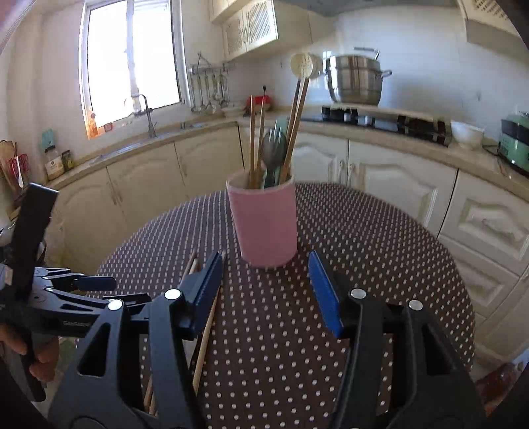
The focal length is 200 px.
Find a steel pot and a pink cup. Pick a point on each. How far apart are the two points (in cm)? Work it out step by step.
Steel pot: pixel (355, 79), depth: about 70.7 cm
Pink cup: pixel (264, 224), depth: about 22.1 cm
Difference across the image: about 68.9 cm
Depth difference = 70.7 - 22.1 = 48.6 cm
Distance = sqrt(difference across the image^2 + depth difference^2) = sqrt(68.9^2 + 48.6^2) = 84.3 cm
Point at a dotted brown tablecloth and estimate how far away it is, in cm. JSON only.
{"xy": [363, 251], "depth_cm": 25.0}
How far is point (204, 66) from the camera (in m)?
1.411
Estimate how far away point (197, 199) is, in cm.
44.7
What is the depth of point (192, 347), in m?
0.154
